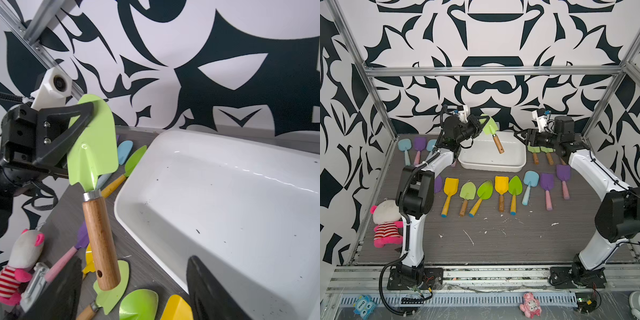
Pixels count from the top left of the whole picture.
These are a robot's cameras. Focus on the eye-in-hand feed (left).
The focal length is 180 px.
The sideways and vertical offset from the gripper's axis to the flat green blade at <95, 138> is four centimetres left and three centimetres up.
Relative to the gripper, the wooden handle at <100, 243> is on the left.
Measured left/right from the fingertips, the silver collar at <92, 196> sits four centimetres left.
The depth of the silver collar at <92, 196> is seventeen centimetres.
